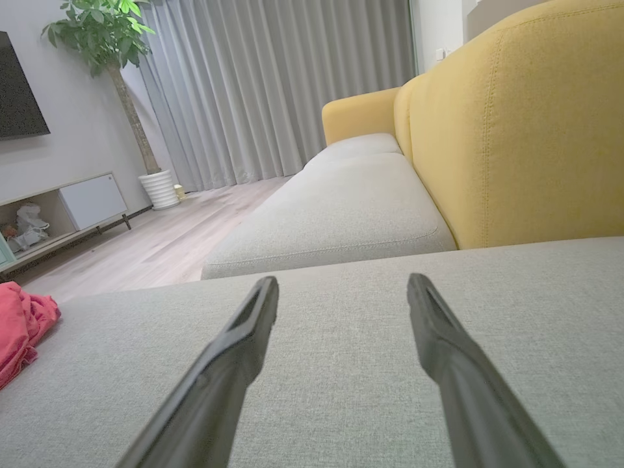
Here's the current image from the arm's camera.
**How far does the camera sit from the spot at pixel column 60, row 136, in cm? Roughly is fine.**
roughly 280 centimeters

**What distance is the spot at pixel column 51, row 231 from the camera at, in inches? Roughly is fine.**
roughly 97 inches

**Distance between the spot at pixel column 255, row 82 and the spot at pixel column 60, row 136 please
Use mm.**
roughly 1890 millimeters

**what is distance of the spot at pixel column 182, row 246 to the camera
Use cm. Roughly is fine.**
roughly 207 centimeters

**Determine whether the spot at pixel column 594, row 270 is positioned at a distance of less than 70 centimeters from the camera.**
yes

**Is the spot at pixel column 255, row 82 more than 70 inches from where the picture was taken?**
yes

